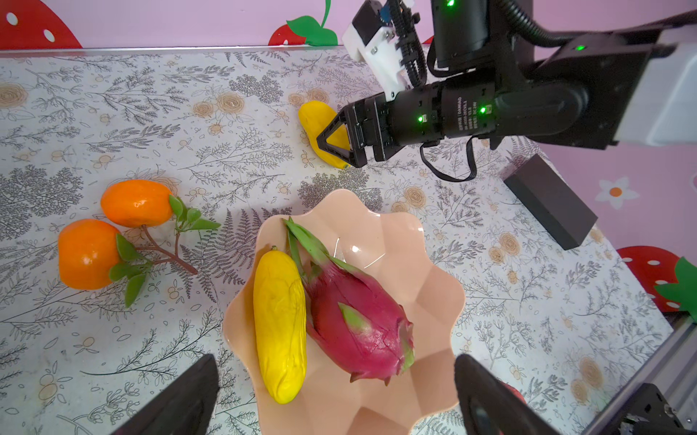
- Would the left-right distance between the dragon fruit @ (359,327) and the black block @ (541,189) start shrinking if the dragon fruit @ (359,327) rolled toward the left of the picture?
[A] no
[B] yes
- A
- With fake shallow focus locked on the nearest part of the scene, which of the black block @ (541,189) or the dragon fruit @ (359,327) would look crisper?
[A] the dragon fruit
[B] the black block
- A
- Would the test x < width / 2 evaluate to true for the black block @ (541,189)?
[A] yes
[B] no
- B
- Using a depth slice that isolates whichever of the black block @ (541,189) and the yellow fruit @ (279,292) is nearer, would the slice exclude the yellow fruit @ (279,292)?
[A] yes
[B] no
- B
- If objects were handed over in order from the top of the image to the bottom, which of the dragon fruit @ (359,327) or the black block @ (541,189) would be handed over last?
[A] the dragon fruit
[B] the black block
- A
